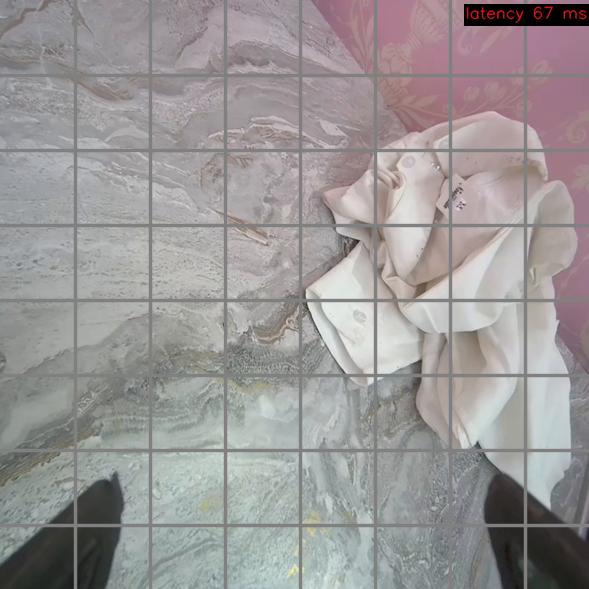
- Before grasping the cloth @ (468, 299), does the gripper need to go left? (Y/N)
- N.
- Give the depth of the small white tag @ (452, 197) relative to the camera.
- Its depth is about 0.332 m.
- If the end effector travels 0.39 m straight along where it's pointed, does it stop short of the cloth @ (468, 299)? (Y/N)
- N.
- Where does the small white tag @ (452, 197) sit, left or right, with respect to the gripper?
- Easy: right.
